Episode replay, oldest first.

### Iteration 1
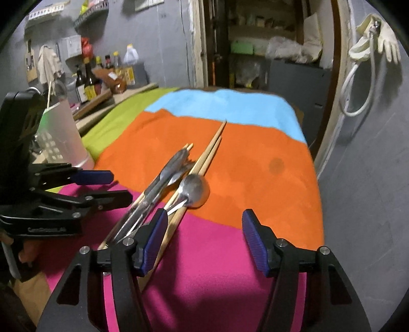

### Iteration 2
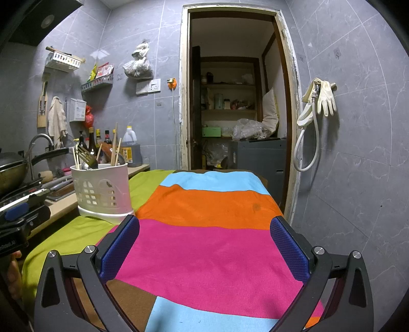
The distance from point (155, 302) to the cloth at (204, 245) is 5.1 inches.
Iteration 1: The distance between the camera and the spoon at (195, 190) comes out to 6.3 inches.
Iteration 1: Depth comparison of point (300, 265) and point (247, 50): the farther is point (247, 50).
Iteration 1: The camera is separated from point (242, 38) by 51.4 inches.
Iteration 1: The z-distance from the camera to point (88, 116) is 17.7 inches.
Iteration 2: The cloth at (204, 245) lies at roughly 9.5 inches from the camera.
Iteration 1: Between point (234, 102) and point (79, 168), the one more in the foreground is point (79, 168).
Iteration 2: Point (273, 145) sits 48.8 inches from the camera.
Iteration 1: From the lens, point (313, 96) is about 31.5 inches away.
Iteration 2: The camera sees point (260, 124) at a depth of 51.6 inches.
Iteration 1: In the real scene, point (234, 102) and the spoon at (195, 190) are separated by 10.4 inches, point to point.
